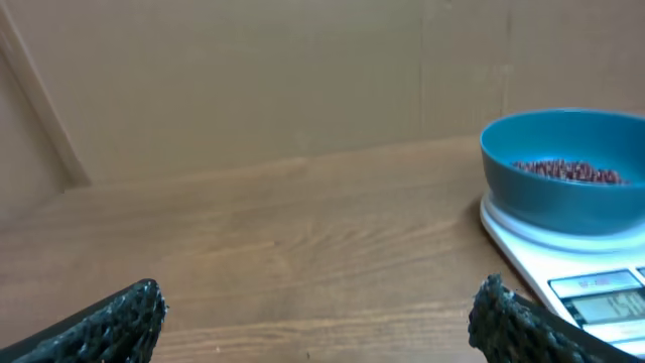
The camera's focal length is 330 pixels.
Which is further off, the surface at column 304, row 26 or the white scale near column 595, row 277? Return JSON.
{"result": "surface at column 304, row 26"}
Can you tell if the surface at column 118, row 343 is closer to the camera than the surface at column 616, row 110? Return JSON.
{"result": true}
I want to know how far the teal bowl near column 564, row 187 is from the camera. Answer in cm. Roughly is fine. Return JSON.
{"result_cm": 25}
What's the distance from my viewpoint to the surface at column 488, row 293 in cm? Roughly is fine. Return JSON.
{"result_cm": 9}
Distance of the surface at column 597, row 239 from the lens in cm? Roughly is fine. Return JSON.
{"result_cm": 28}
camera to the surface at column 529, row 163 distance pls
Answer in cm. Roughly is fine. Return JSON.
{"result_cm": 37}
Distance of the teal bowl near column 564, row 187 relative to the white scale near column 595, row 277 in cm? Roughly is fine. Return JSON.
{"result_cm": 8}
